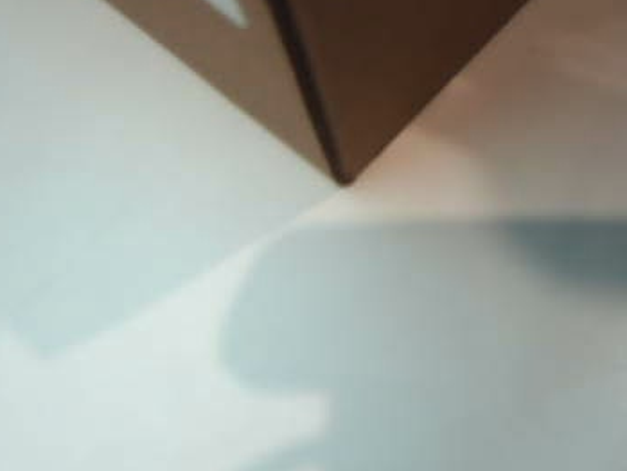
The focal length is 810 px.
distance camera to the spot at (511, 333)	12 cm.
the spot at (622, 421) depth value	11 cm.
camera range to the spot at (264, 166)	13 cm.
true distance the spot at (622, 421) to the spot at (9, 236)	10 cm.
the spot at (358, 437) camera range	11 cm.
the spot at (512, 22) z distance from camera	13 cm.
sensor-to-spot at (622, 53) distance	13 cm.
